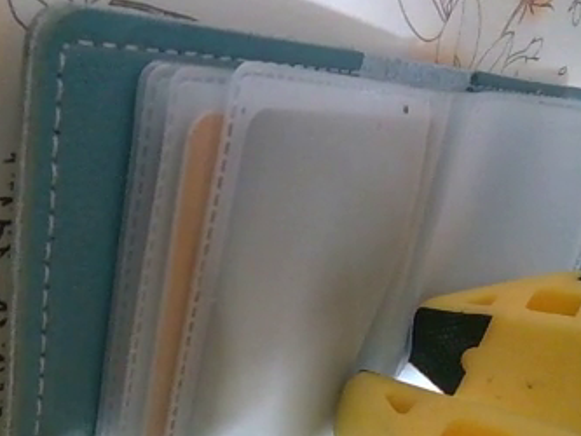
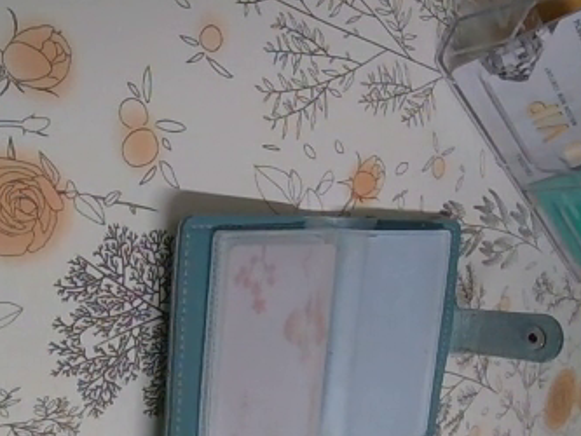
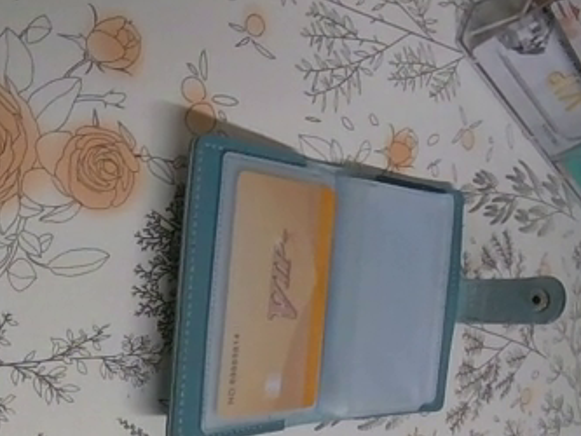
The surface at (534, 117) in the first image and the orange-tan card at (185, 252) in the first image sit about 9.9 cm from each other.
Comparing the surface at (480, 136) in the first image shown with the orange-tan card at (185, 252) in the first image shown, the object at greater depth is the surface at (480, 136) in the first image shown.
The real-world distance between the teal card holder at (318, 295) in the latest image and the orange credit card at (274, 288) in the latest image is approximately 2.4 cm.
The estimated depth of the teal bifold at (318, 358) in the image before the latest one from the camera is 25.1 cm.
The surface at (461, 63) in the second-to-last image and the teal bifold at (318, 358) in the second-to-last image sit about 13.9 cm from each other.
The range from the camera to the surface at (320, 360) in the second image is 25.2 cm.
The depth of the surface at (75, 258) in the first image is 7.8 cm.
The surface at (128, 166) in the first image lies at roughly 8.0 cm from the camera.
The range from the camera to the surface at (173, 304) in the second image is 20.5 cm.
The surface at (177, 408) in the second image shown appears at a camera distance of 20.6 cm.
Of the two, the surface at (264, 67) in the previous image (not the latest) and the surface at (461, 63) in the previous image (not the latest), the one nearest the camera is the surface at (264, 67) in the previous image (not the latest).
